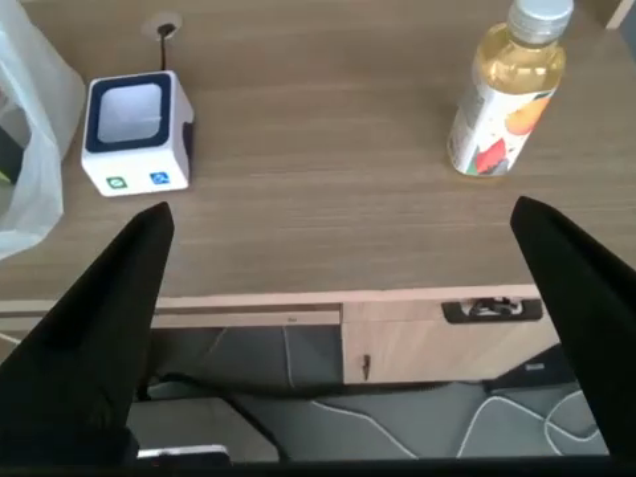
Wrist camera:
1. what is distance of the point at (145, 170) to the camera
43.2 cm.
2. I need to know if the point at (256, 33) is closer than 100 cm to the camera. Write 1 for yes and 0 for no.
1
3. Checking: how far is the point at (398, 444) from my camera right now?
100.6 cm.
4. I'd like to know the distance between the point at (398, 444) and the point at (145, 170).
86.8 cm.
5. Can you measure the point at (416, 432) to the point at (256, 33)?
90.4 cm.
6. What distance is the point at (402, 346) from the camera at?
66.6 cm.
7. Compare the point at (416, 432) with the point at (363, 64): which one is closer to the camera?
The point at (363, 64).
